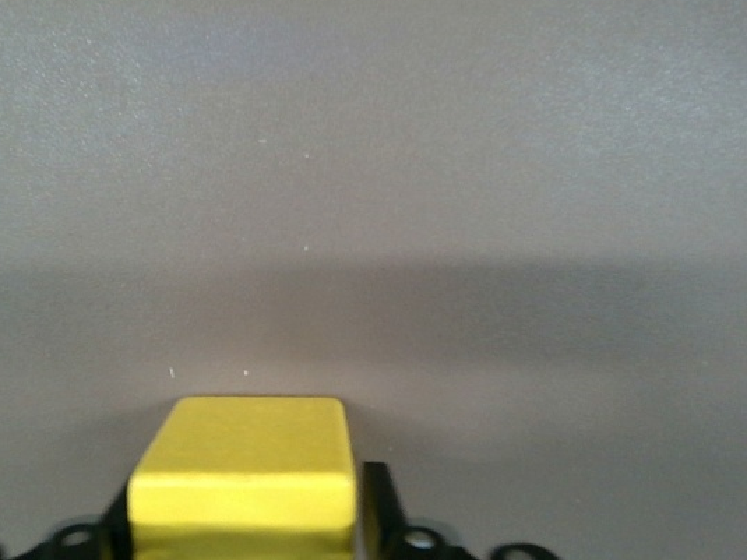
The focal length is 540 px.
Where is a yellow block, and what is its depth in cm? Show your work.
Location: (242, 493)
Opposite edges: (129, 511), (355, 511)
Apparent size = 355 - 129 = 226 px
Physical size: about 4.9 cm
Distance from the camera = focal length * physical size / apparent size = 540 * 4.9 / 226 = 11.7 cm
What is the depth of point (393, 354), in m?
0.160
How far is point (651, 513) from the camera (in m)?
0.170
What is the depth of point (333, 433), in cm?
13.8
